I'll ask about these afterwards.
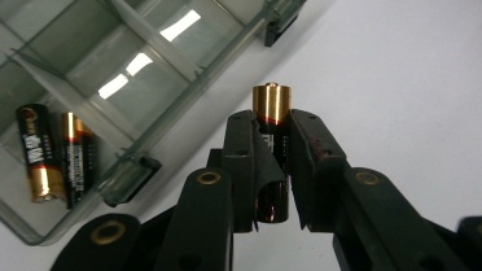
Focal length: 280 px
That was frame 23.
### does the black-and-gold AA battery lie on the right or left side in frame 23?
left

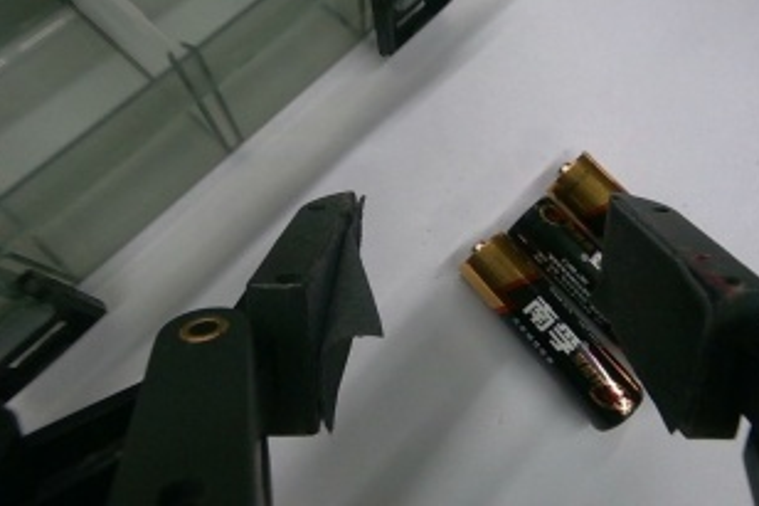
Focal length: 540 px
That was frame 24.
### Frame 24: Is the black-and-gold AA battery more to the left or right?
right

